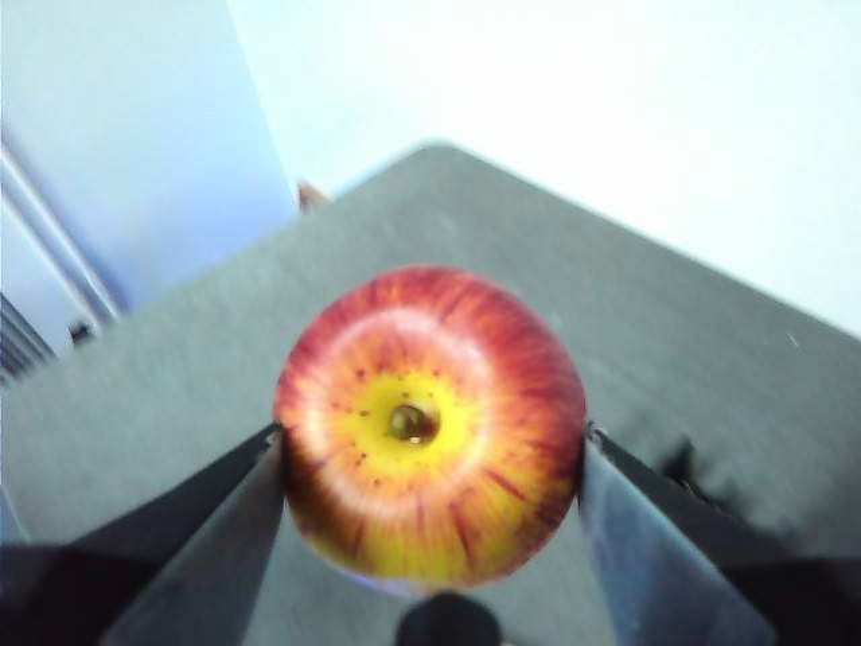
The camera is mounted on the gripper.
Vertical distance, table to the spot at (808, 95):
23.7 centimeters.
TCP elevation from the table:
44.5 centimeters.
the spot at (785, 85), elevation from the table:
24.0 centimeters.
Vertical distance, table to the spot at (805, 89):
24.2 centimeters.
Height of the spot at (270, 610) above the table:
0.0 centimeters.
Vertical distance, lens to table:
56.2 centimeters.
